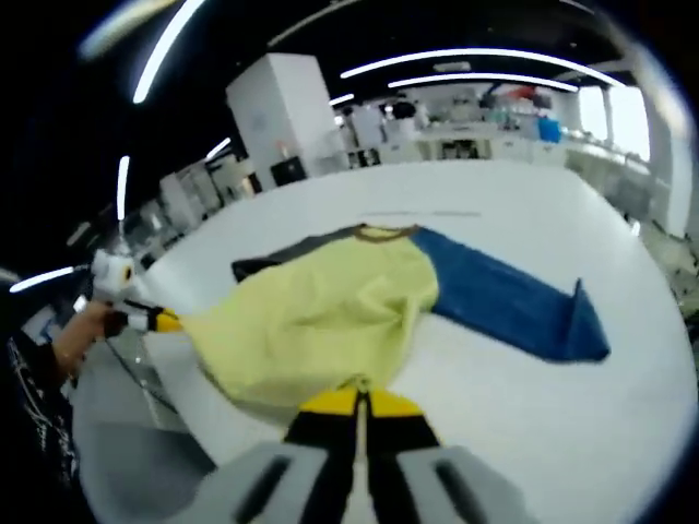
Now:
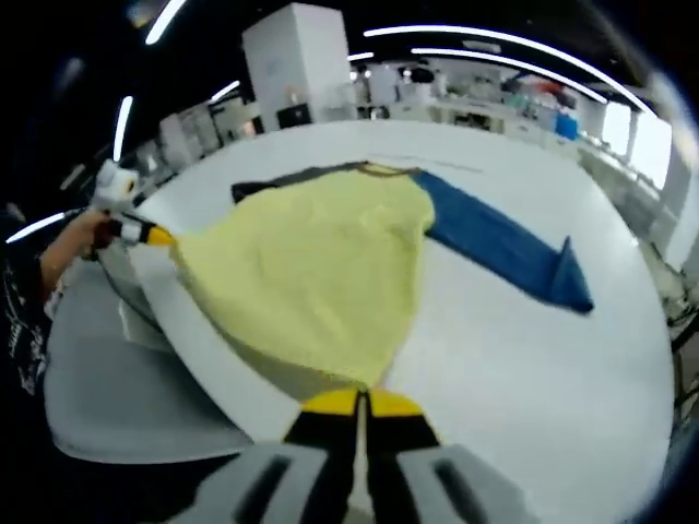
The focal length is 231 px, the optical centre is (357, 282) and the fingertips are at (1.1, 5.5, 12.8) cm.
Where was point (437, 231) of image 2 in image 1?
[442, 303]
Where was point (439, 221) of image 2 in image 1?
[442, 289]
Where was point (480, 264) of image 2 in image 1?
[487, 334]
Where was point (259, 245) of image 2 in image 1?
[265, 327]
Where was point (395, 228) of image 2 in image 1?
[397, 303]
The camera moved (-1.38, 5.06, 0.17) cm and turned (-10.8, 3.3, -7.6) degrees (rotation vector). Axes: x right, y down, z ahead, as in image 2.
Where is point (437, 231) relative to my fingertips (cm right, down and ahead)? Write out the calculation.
In image 1: (442, 303)
Lens distortion: too large to triangulate
Estimated depth: about 27.2 cm
Right of the camera: about 10.1 cm
Down from the camera: about -6.4 cm
From the fingertips = (right, down, depth) - fingertips = (10.1, -6.4, 27.2) - (1.1, 5.5, 12.8) = (9.0, -11.9, 14.4) cm
Would closing now pinch that exact spot? no
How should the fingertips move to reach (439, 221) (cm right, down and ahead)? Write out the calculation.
In image 1: (442, 289)
Lens distortion: too large to triangulate
Estimated depth: about 28.8 cm
Right of the camera: about 11.1 cm
Down from the camera: about -8.3 cm
From the fingertips = (right, down, depth) - fingertips = (11.1, -8.3, 28.8) - (1.1, 5.5, 12.8) = (10.0, -13.8, 16.0) cm
Would closing now pinch that exact spot? no
